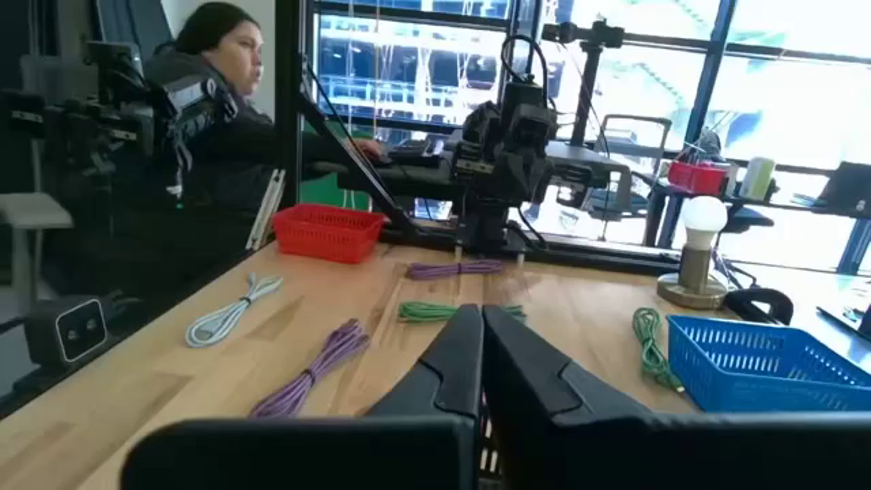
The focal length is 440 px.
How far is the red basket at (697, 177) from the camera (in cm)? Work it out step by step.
True span ≈ 28.0 cm
Edges: (668, 173), (720, 183)
Apparent span = √((720 − 668)² + (183 − 173)²) = 53 px
Distance = focal length × true span / apparent span = 440 × 28.0 / 53 = 232.5 cm
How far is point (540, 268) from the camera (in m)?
0.742
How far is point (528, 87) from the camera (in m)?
0.609
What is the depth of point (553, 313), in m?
0.584
